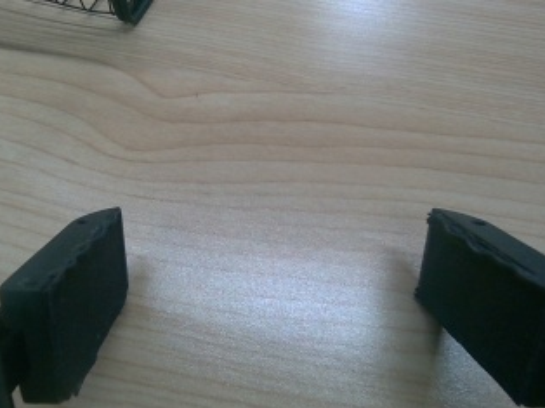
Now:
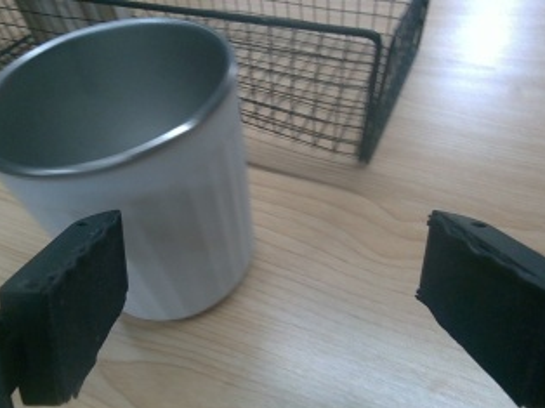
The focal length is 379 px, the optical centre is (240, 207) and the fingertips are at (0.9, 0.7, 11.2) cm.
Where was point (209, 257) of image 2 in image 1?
out of view
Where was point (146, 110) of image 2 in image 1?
out of view
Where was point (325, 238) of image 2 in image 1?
[51, 133]
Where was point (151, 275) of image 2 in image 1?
out of view
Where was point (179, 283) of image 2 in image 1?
out of view
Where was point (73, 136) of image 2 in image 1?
out of view
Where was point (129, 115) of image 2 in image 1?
out of view
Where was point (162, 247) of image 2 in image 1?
out of view
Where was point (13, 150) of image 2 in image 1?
out of view
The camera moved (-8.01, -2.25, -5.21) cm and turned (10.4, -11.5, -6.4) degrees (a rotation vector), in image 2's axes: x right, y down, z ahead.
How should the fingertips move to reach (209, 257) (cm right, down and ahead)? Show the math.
Match in image 1: out of view, so can't triangulate
Depth ≈ 14.1 cm
Right of the camera = (x − centre x) × depth ÷ focal length = (209 − 240) × 14.1 ÷ 379 = -1.2 cm
Down from the camera = (y − centre y) × depth ÷ focal length = (257 − 207) × 14.1 ÷ 379 = 1.9 cm
Offset = (right, down, depth) − fingertips = (-1.2, 1.9, 14.1) − (0.9, 0.7, 11.2) = (-2.1, 1.2, 2.9) cm
Is that point where the fingertips would close? no
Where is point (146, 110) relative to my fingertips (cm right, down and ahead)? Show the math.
Match in image 1: out of view, so can't triangulate
Depth ≈ 16.9 cm
Right of the camera = (x − centre x) × depth ÷ focal length = (146 − 240) × 16.9 ÷ 379 = -4.2 cm
Down from the camera = (y − centre y) × depth ÷ focal length = (110 − 207) × 16.9 ÷ 379 = -4.3 cm
Offset = (right, down, depth) − fingertips = (-4.2, -4.3, 16.9) − (0.9, 0.7, 11.2) = (-5.1, -5.0, 5.7) cm
Is that point where the fingertips would close? no
